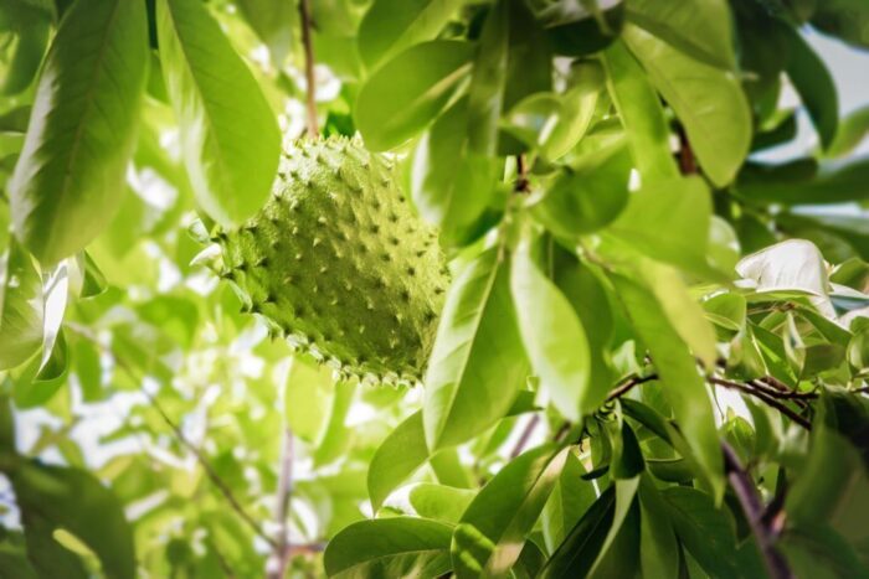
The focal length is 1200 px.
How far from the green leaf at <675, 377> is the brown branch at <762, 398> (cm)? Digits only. 16.3
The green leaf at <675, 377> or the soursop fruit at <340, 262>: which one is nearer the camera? green leaf
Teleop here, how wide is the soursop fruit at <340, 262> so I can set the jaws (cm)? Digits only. 13.5
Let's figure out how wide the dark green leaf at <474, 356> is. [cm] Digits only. 5.0
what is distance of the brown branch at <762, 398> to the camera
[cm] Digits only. 74.7
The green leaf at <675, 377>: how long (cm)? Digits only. 11.6
